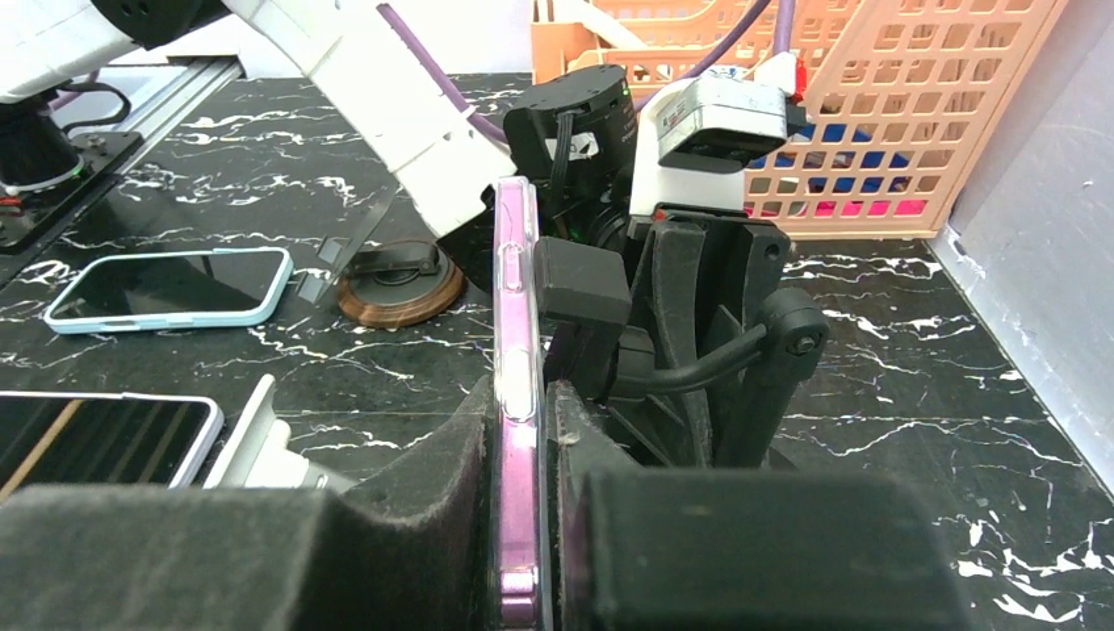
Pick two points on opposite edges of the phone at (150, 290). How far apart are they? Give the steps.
Physical size ≈ 15.9 cm
Edge pixels: (61, 295), (284, 284)
Size in pixels = √((284 - 61)² + (295 - 284)²) = 223 px
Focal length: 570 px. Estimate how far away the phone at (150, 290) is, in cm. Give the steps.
Distance from the camera = focal length · physical size / size in pixels = 570 · 15.9 / 223 = 40.6 cm
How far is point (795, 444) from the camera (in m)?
0.315
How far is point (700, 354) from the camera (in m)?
0.285
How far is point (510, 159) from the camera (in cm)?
35.2
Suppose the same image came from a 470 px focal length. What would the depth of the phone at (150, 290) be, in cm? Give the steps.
Distance from the camera = focal length · physical size / size in pixels = 470 · 15.9 / 223 = 33.5 cm
